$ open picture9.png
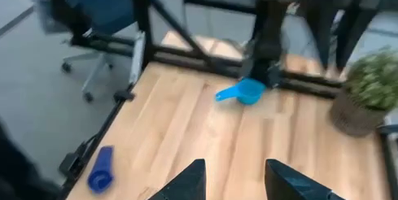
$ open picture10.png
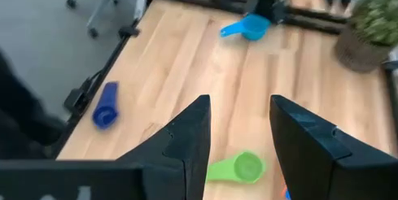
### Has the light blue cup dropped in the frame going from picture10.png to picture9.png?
yes

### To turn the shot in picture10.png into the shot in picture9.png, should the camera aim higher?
yes

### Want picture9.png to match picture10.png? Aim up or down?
down

